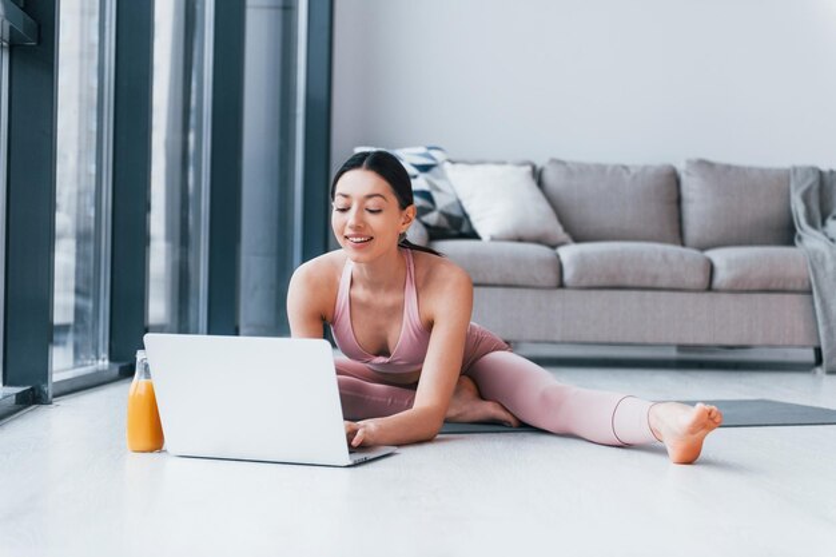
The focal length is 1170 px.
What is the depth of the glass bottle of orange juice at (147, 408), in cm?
211.3
